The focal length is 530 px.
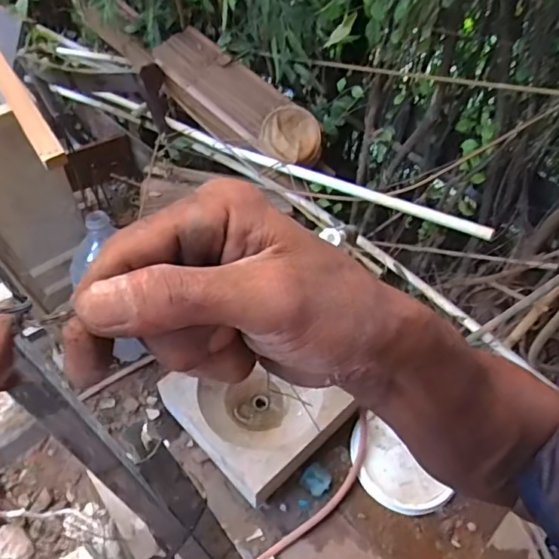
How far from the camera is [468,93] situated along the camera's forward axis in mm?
1205

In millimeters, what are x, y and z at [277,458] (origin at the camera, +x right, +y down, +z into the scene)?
(-5, 467, 1374)

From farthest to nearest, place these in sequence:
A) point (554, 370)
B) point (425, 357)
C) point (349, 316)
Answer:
point (554, 370) > point (425, 357) > point (349, 316)

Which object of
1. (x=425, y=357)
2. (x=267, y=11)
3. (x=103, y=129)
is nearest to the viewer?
(x=425, y=357)

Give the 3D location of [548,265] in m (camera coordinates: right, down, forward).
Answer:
(0.566, -0.029, 1.107)

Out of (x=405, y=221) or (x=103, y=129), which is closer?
(x=405, y=221)

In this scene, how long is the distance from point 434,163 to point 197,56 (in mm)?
712

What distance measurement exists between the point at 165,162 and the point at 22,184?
481 millimetres

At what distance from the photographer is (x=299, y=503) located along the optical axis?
1418mm

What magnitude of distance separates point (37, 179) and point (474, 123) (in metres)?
1.043

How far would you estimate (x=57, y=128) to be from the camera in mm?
1708

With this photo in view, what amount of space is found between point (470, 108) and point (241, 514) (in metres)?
1.190

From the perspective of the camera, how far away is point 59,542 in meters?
1.367

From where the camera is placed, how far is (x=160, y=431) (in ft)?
5.101

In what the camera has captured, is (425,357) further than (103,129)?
No

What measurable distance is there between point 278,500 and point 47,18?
80.04 inches

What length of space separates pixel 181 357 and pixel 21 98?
1.176 meters

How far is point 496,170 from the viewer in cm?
127.6

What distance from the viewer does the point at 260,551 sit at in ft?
4.431

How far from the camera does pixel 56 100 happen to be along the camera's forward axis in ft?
6.646

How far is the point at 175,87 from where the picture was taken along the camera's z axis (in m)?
1.444

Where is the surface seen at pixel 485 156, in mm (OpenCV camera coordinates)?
(466, -279, 1192)

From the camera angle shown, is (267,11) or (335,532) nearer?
(267,11)
